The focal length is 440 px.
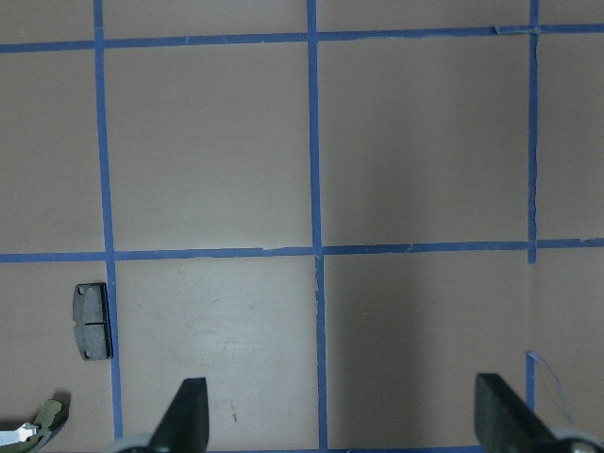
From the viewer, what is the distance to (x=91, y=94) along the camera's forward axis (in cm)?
49.6

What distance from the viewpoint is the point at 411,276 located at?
50.2 cm

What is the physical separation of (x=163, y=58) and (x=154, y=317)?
29.6 centimetres

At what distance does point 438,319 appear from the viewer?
1.654ft

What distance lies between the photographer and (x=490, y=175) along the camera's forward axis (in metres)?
0.49

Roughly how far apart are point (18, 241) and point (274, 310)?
0.31 m

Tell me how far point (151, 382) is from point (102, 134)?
29.3 centimetres

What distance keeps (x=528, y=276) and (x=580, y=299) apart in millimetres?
67

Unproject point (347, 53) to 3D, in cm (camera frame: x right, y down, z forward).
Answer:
(4.8, -19.5, 48.9)

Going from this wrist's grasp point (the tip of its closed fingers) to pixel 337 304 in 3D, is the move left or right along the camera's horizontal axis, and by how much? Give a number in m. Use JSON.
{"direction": "right", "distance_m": 0.025}

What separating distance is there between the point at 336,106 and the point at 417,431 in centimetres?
38.9

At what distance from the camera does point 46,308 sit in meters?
0.51

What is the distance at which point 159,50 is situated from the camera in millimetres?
492

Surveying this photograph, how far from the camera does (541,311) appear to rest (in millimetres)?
502

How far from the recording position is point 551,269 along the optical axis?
499mm

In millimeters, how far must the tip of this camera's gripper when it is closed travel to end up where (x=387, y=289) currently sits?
353

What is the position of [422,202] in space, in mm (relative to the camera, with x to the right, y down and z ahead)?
(134, -29, 497)

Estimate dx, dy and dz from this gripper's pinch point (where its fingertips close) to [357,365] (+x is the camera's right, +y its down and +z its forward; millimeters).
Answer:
(49, 102, 349)

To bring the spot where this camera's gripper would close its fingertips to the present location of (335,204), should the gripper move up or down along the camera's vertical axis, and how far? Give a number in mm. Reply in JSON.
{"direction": "up", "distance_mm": 85}

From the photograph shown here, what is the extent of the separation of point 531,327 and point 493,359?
0.187 ft

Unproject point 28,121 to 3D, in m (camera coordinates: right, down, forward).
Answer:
(-0.315, -0.122, 0.499)

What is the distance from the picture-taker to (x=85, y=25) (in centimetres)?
49.1
